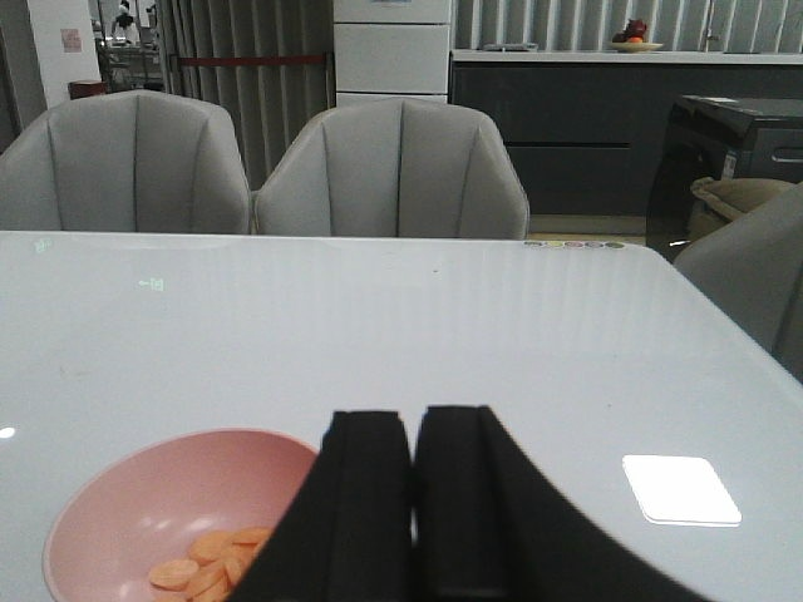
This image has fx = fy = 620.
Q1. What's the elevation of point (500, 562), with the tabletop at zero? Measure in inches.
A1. Its height is 8.3 inches.

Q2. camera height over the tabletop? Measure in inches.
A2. It's 10.7 inches up.

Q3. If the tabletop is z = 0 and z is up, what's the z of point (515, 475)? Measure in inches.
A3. It's 8.4 inches up.

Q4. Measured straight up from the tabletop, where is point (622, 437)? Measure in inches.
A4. Its height is 0.0 inches.

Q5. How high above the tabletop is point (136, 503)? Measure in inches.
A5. Its height is 1.4 inches.

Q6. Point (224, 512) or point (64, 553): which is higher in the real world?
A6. Point (64, 553) is higher.

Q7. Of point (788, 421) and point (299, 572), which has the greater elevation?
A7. Point (299, 572) is higher.

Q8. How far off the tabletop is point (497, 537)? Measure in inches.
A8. It's 8.3 inches up.

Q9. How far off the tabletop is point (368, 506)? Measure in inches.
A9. Its height is 8.4 inches.

